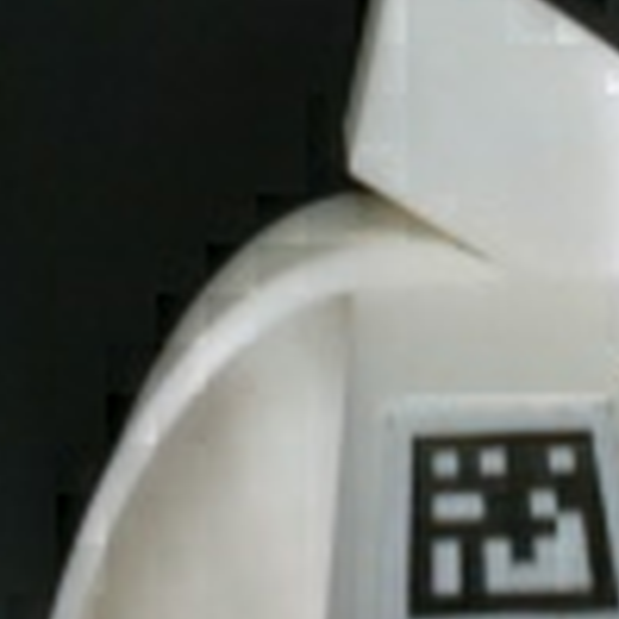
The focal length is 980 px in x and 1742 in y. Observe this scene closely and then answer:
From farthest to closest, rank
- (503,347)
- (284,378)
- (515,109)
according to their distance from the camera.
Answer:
(284,378) > (515,109) > (503,347)

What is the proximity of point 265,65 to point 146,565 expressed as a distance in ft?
0.152

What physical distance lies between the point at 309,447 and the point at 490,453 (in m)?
0.065

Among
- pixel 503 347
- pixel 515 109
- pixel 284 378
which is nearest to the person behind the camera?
pixel 503 347

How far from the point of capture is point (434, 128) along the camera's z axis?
0.125m

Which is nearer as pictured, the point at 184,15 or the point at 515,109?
the point at 515,109

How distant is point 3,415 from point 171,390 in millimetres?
42

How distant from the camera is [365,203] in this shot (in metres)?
0.129

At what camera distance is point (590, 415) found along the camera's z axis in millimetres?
92

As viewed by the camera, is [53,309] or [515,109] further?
[53,309]

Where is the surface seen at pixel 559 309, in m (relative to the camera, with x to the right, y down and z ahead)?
(0.031, 0.000, 0.122)

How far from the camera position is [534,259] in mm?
128

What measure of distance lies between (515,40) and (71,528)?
8.4cm

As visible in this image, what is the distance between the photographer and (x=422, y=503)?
0.087 m

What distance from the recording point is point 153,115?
156 mm

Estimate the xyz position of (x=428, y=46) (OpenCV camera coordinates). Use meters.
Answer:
(0.015, -0.019, 0.124)

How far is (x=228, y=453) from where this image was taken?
153 millimetres

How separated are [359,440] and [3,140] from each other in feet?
0.275

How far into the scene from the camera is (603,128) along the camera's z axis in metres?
0.125

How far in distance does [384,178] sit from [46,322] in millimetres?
61

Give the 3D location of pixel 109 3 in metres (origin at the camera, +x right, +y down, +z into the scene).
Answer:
(-0.029, -0.026, 0.154)

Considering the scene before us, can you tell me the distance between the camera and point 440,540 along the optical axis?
84 millimetres
